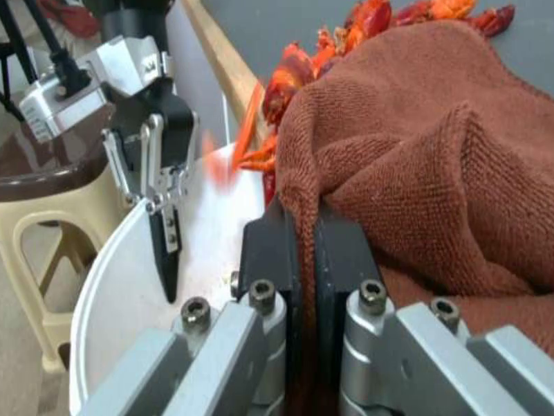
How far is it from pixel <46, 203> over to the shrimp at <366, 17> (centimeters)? 79.8 cm.
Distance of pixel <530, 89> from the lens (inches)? 7.7 in.
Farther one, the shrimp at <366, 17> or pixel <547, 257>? The shrimp at <366, 17>.
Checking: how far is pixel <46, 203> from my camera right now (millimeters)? 770 mm.
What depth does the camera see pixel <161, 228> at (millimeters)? 274 mm.
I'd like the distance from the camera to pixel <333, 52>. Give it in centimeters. 25.3 cm.
